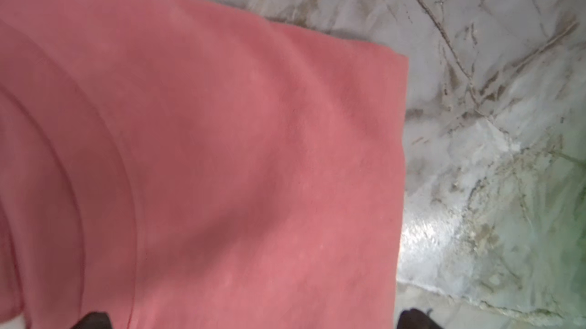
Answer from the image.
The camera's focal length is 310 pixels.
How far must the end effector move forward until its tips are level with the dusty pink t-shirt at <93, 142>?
Measured along the approach axis, the fingertips are short of the dusty pink t-shirt at <93, 142> by 5.0 centimetres.
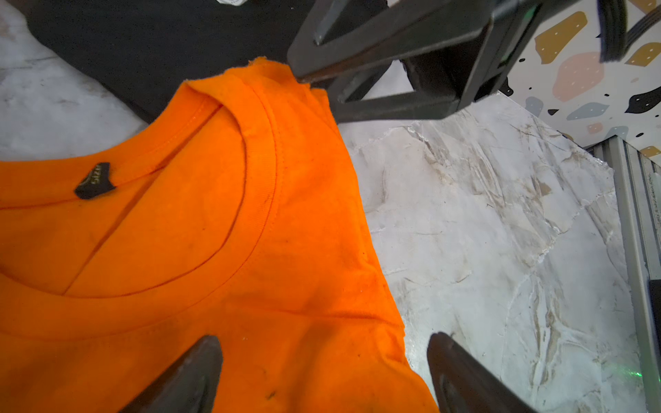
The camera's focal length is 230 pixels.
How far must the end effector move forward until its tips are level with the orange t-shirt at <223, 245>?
Measured along the approach axis, the fingertips are short of the orange t-shirt at <223, 245> by 3.9 centimetres.
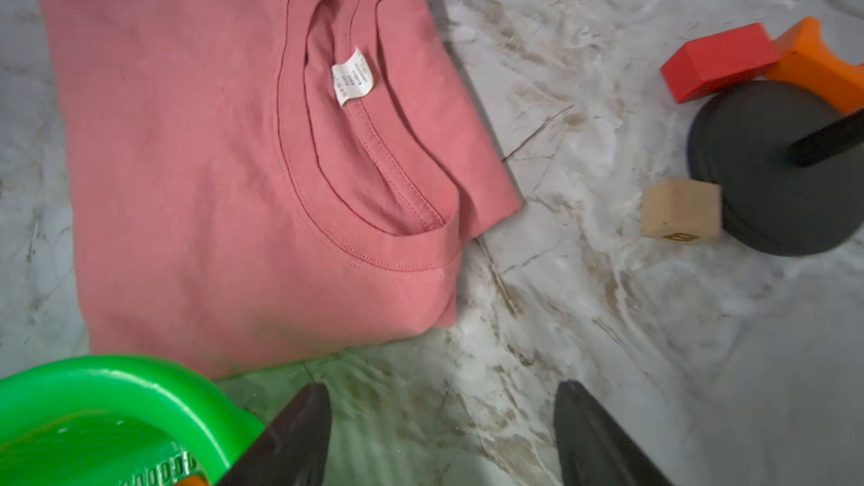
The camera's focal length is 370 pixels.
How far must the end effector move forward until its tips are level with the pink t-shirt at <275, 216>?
Measured along the approach axis, the fingertips are short of the pink t-shirt at <275, 216> by 13.2 centimetres.
